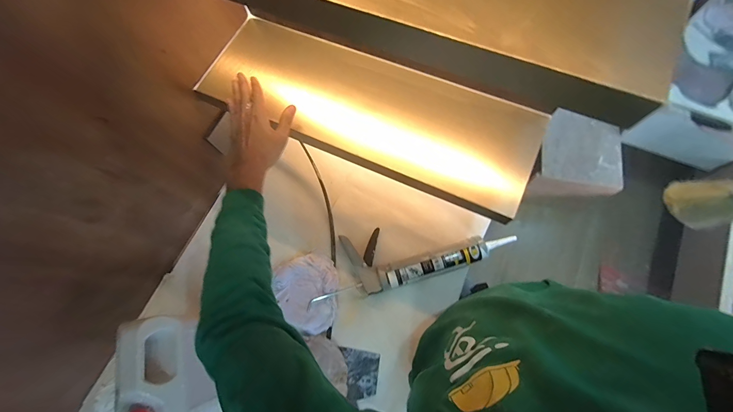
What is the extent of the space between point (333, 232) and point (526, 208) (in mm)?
1176

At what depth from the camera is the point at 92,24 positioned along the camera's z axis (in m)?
0.422

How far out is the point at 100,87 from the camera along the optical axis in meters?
0.467

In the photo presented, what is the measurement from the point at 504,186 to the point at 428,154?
0.667ft

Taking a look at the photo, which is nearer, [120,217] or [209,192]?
[120,217]

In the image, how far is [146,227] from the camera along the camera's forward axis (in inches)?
25.59

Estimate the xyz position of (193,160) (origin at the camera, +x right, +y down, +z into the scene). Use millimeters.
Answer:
(-366, -96, 687)

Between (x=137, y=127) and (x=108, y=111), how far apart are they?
6.1 cm

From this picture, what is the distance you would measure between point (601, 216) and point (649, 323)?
1423 millimetres

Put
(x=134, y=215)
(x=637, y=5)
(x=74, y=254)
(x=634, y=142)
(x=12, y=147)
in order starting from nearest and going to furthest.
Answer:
(x=637, y=5) < (x=12, y=147) < (x=74, y=254) < (x=134, y=215) < (x=634, y=142)

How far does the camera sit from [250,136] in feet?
1.693

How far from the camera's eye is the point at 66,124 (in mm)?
443

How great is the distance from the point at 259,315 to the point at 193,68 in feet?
1.581

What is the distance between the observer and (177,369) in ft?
1.653

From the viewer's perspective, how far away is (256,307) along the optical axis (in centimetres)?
34.5

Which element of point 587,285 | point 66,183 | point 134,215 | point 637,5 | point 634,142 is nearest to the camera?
point 637,5

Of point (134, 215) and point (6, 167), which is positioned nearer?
point (6, 167)

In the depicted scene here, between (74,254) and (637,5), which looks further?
(74,254)

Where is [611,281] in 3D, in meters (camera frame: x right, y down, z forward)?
(1.025, 0.316, 1.362)

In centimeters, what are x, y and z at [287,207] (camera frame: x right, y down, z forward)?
(-19.1, 0.4, 78.3)

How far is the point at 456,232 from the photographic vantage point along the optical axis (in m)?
0.735

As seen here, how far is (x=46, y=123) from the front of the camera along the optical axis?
42.1cm

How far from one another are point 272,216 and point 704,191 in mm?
730
